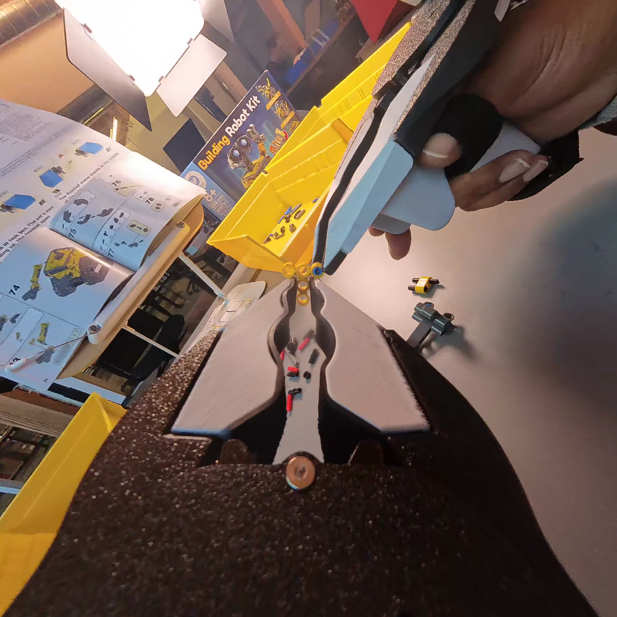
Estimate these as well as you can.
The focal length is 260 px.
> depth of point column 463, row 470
Looks like 2.2 inches.
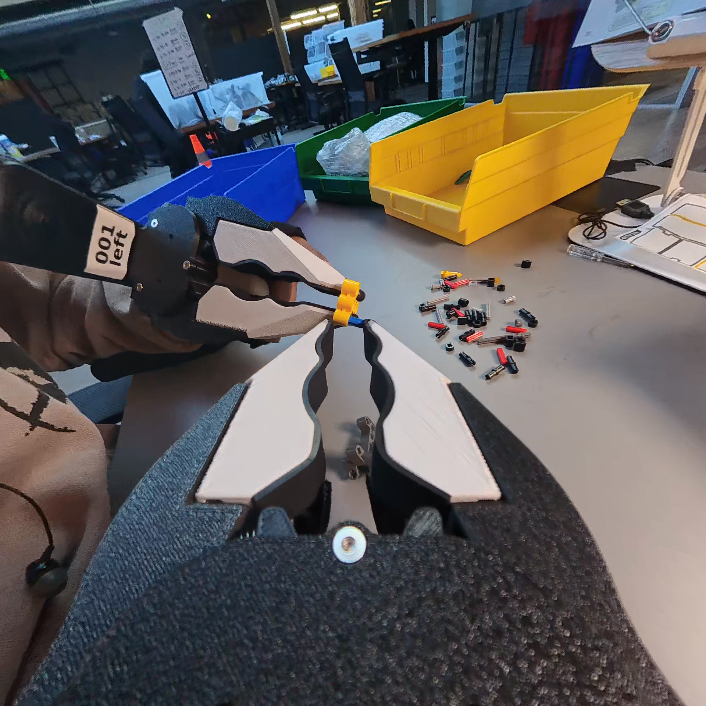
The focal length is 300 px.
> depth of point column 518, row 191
Looks like 14.4 inches.
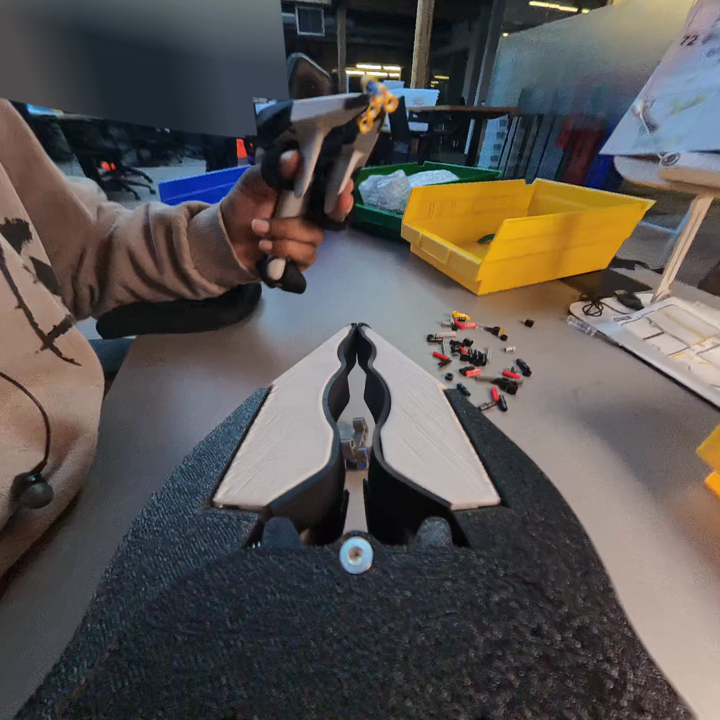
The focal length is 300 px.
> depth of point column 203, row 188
Looks like 22.1 inches.
